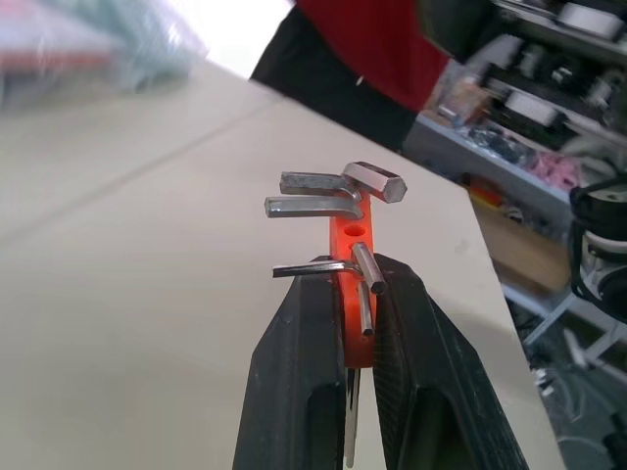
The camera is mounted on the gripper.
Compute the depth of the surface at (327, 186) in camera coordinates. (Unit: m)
0.092 m.

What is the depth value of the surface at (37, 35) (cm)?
31.7 cm.

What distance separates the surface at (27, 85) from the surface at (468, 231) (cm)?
53.8 cm.

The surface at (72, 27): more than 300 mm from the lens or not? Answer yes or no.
Yes.

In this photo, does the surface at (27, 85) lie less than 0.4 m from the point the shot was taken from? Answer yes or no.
Yes.

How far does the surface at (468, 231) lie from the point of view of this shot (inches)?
22.3 in.

